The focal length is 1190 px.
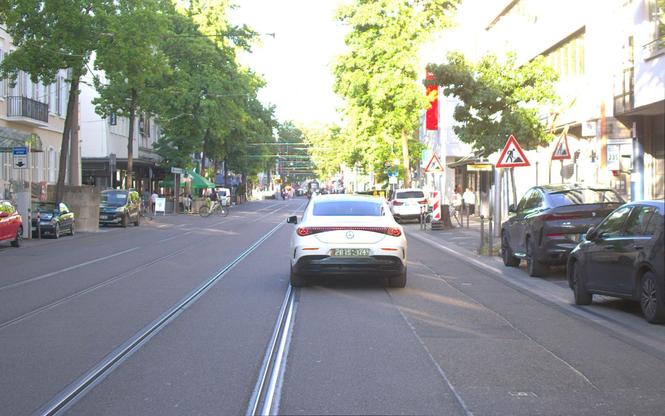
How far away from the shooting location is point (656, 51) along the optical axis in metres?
31.1

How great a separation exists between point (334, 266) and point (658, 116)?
21423 mm

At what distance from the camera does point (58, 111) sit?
6335 cm

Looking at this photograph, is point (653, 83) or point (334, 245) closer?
point (334, 245)

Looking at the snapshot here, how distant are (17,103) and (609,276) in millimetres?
43395

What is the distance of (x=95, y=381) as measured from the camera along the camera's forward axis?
9.50 meters

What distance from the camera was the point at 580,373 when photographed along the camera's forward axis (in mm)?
9962

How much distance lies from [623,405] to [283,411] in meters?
2.46

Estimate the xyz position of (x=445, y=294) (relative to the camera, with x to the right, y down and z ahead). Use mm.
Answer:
(1714, 1338, 17640)

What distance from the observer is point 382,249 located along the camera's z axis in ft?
57.2

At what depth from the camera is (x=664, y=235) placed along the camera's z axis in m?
13.9

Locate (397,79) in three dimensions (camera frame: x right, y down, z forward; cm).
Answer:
(358, -660, 6372)

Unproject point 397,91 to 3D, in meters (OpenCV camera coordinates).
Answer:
(3.62, -5.98, 63.82)

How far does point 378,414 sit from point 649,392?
92.9 inches

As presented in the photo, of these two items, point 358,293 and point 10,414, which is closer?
point 10,414

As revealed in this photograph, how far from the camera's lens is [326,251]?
57.4 feet

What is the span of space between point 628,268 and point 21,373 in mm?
8072

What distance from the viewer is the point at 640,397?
8.94 meters

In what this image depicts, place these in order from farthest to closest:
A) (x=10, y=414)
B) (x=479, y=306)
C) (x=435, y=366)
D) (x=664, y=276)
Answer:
(x=479, y=306)
(x=664, y=276)
(x=435, y=366)
(x=10, y=414)

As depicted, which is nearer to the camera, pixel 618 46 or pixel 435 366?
pixel 435 366

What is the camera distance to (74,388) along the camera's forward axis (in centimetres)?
912

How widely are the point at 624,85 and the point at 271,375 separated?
2834cm

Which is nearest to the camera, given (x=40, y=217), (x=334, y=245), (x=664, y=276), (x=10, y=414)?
(x=10, y=414)
